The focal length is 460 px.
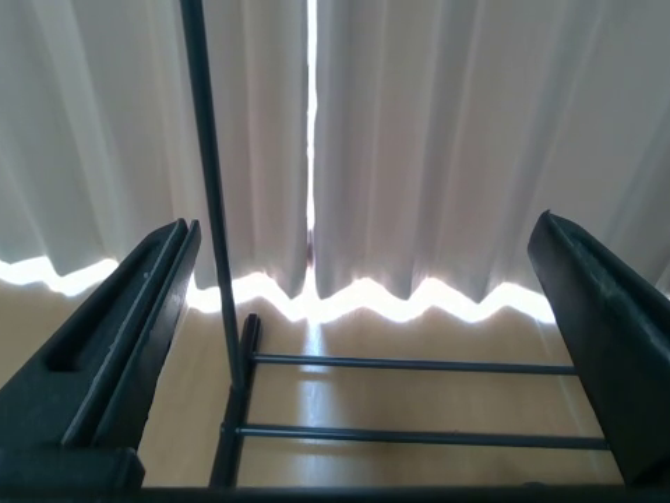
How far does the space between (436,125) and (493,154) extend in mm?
127

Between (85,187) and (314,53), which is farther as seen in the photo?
(85,187)

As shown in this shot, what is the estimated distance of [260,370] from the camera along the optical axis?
91.5 cm

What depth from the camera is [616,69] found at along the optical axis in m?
0.749

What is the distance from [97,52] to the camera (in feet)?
2.595

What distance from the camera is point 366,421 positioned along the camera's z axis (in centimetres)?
84.5

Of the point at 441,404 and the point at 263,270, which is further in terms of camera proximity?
the point at 263,270

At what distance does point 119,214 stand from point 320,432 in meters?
0.647

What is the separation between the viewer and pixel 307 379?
0.907m

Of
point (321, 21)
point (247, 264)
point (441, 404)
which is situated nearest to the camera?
point (321, 21)

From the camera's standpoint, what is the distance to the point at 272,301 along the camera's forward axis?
41.89 inches

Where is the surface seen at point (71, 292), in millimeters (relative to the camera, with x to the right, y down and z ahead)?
(-631, 99, 1067)

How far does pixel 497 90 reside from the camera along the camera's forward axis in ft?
2.563

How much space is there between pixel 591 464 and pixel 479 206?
1.659ft

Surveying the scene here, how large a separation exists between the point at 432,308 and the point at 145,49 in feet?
2.607

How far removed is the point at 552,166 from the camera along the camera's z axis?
0.862m

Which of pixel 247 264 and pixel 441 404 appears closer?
pixel 441 404

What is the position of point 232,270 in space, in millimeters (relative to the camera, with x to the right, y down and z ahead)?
(-244, 45, 1064)

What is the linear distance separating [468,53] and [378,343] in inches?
23.25

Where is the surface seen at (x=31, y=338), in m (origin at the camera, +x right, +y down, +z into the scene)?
(-0.656, 0.189, 0.958)

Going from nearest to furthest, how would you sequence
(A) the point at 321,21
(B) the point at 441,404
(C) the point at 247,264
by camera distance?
(A) the point at 321,21
(B) the point at 441,404
(C) the point at 247,264

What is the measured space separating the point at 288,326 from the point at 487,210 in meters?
0.491

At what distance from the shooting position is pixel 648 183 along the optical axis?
850 mm
